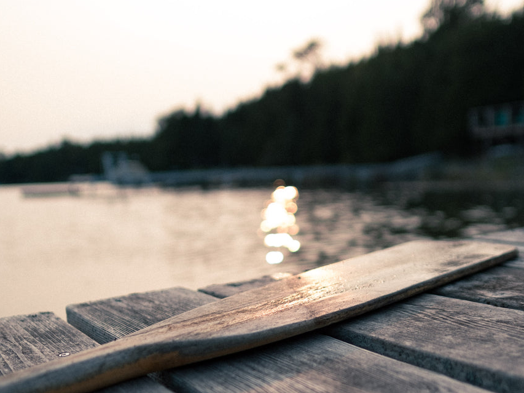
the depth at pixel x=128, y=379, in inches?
around 23.2 in
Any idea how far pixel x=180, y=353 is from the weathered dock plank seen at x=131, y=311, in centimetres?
around 9.1 cm
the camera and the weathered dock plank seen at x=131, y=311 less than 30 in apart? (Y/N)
Y
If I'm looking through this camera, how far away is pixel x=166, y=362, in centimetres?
around 59.3 cm
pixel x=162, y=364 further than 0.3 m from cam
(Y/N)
Y
